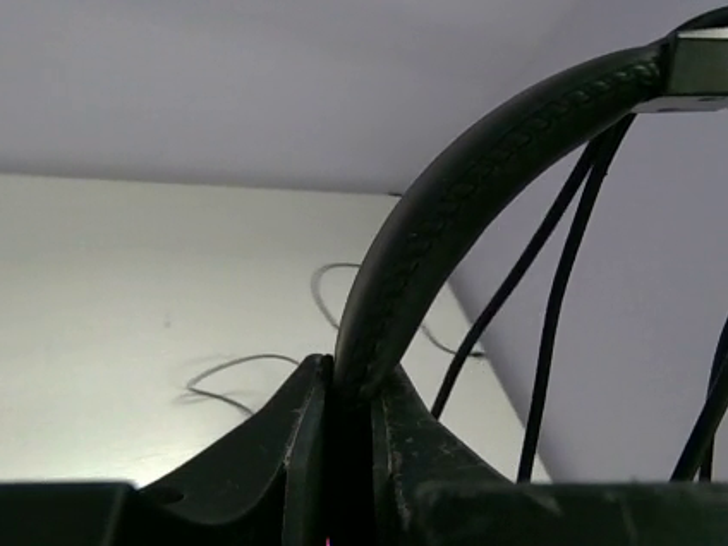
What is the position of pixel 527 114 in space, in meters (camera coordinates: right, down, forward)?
(0.026, -0.025, 0.108)

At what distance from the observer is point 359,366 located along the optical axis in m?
0.11

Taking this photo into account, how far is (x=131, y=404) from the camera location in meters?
0.63

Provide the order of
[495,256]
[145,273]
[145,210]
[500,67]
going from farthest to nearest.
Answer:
[495,256], [500,67], [145,210], [145,273]

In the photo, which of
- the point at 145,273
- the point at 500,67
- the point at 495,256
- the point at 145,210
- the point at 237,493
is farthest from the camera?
the point at 495,256

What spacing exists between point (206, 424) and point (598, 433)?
0.50 metres

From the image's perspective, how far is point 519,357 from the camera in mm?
937

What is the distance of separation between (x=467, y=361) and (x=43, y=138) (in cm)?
58.9

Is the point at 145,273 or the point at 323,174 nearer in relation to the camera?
the point at 145,273

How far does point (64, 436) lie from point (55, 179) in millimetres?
296

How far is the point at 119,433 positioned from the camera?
23.85 inches

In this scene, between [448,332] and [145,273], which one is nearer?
[145,273]

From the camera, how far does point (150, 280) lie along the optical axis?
0.72 metres

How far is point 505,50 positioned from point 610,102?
82.1 centimetres

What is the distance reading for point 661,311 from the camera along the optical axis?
785mm

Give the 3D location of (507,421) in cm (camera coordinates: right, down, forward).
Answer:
(19.6, 20.3, 90.5)

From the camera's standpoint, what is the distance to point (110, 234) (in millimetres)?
730

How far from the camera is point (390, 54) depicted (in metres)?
0.80

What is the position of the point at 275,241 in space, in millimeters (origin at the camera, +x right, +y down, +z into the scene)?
(-112, -40, 863)

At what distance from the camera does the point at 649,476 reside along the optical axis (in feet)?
2.62

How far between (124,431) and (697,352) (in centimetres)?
61.9

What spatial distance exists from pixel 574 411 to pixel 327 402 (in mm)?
827
